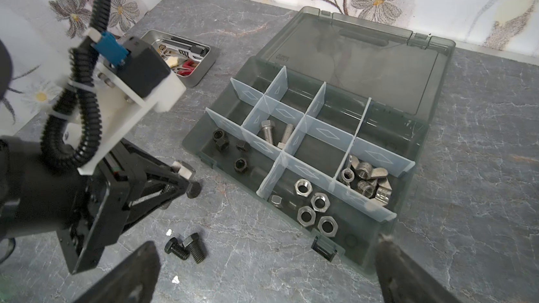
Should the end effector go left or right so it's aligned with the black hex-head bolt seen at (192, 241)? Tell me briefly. Left!
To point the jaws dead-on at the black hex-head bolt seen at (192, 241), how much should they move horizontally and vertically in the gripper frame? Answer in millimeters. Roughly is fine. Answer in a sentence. The sideways and vertical offset from the gripper's axis to the black hex-head bolt seen at (192, 241) is 97 millimetres to the left and 168 millimetres down.
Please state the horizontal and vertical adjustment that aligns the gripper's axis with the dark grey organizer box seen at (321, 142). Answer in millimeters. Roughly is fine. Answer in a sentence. The gripper should go 91 millimetres to the right and 83 millimetres down.
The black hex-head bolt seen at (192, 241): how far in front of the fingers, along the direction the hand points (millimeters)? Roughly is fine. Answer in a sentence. That'd be 140 millimetres.
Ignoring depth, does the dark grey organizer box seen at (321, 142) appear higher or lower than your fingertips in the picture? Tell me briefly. The dark grey organizer box seen at (321, 142) is higher in the picture.
